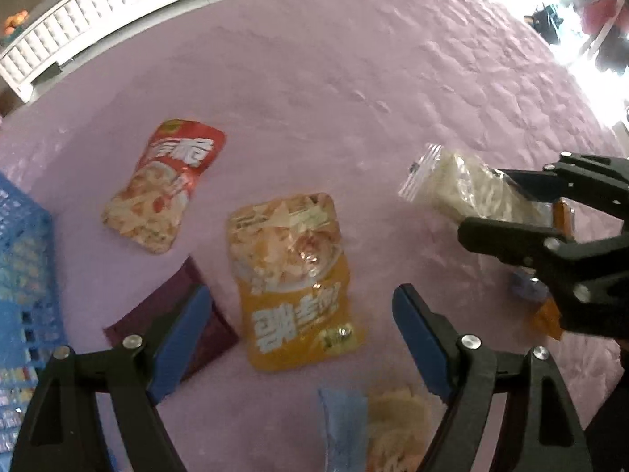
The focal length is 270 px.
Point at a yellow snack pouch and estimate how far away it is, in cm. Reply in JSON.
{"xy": [291, 275], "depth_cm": 12.8}
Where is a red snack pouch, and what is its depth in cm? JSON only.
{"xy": [145, 212], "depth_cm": 14.3}
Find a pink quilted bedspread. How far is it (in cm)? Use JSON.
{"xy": [329, 83], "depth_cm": 18.5}
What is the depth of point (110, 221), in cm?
14.1
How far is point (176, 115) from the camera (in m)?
0.18
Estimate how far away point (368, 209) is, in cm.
15.1
